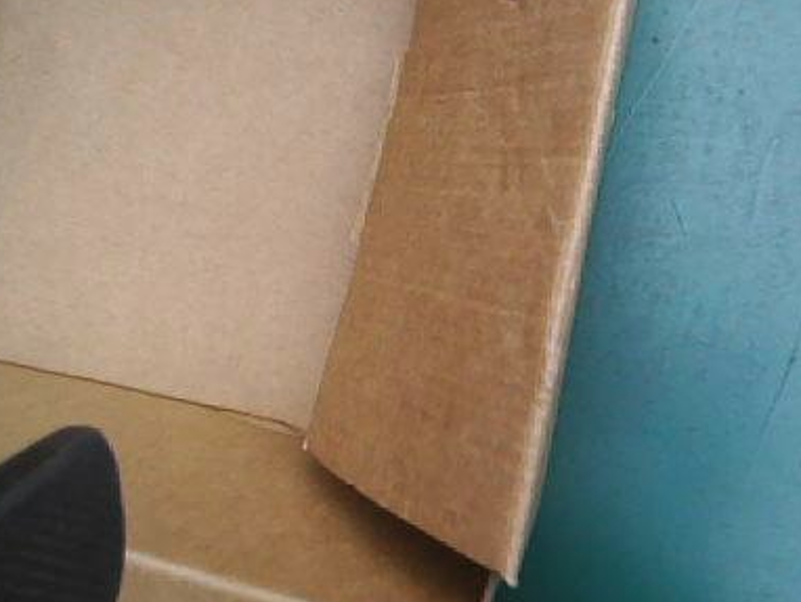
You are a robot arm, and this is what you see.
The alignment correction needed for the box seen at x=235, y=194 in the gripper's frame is 9 centimeters left and 3 centimeters down.
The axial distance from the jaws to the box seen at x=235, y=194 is 22 centimeters.
